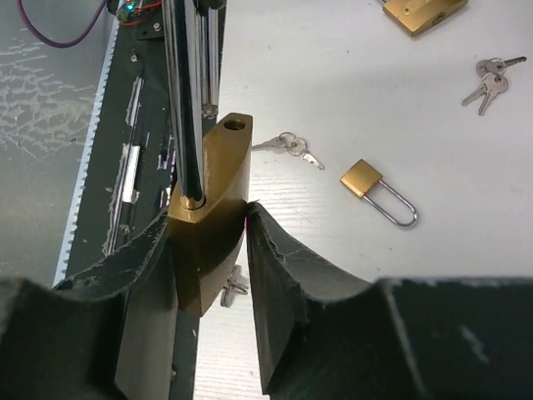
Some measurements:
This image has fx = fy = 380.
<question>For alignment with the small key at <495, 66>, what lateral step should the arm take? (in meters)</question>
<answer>Right by 0.269 m</answer>
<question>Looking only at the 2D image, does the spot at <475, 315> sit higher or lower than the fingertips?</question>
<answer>Lower</answer>
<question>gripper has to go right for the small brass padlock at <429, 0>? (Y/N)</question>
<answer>Y</answer>
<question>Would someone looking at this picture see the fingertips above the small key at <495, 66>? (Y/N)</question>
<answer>N</answer>
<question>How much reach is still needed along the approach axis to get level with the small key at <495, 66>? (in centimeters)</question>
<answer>About 22.3 cm</answer>
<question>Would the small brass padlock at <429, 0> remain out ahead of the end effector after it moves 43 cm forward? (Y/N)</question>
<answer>N</answer>
